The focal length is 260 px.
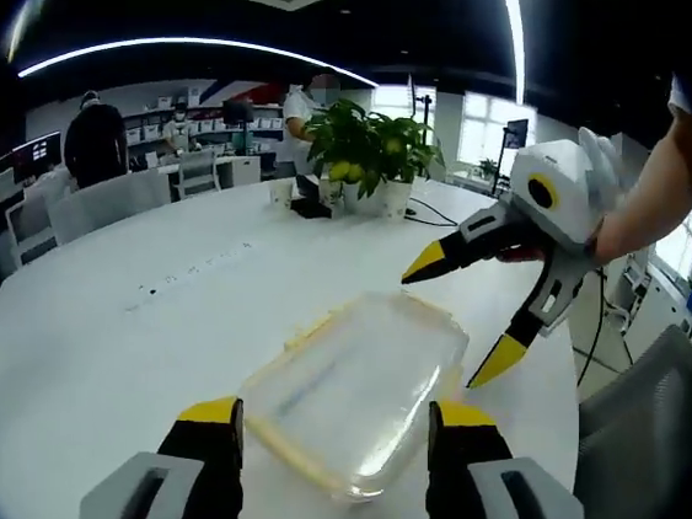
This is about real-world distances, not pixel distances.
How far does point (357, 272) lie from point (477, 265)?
0.906 feet

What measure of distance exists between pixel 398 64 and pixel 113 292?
6.452 meters

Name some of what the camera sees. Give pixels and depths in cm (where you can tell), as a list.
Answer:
- potted plant (366, 144): 60.6 cm
- round table (133, 310): 27.5 cm
- clear food container (354, 390)

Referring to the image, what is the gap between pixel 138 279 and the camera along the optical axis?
13.56 inches

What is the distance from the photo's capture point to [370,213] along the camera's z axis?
708mm

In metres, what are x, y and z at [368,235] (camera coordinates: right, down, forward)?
(0.050, -0.055, 0.590)

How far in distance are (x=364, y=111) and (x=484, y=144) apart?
17.578ft

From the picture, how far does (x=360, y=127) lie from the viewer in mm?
587

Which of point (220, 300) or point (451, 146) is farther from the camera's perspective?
point (451, 146)

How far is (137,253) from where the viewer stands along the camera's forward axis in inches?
16.89

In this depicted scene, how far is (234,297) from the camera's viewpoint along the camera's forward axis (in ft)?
1.100

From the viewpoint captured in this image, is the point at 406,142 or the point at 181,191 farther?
the point at 181,191

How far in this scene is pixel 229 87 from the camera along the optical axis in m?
4.421

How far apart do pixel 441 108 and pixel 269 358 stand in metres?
6.352

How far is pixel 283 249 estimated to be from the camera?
48.5 centimetres

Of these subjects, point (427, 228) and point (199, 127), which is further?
point (199, 127)

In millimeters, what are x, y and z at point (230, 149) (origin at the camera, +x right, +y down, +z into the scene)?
(-1961, -1944, 3900)

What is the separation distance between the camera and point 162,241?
0.488 m
